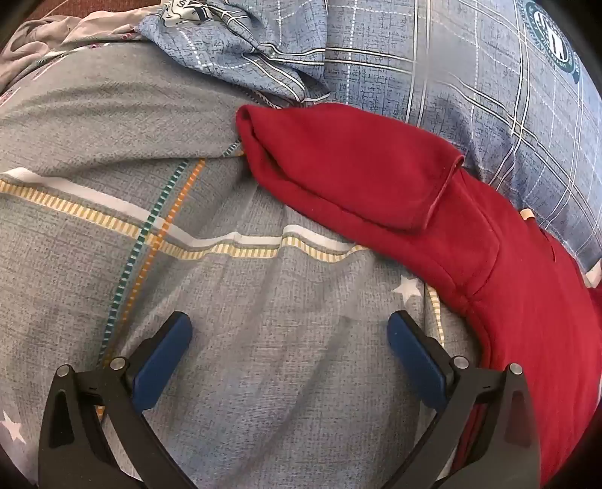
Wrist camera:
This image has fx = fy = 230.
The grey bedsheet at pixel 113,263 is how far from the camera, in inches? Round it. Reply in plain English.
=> The grey bedsheet at pixel 113,263 lies at roughly 3 inches from the camera.
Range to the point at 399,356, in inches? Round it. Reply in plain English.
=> Measured from the camera, the point at 399,356 is 4 inches away.
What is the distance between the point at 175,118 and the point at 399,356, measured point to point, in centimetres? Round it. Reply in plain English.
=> Going straight from the point at 175,118 to the point at 399,356 covers 18 centimetres.
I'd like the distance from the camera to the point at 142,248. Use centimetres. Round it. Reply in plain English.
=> Along the camera's viewing axis, the point at 142,248 is 10 centimetres out.
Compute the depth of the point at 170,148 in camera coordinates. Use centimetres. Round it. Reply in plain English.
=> The point at 170,148 lies at roughly 11 centimetres from the camera.
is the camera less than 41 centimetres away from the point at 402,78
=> Yes.
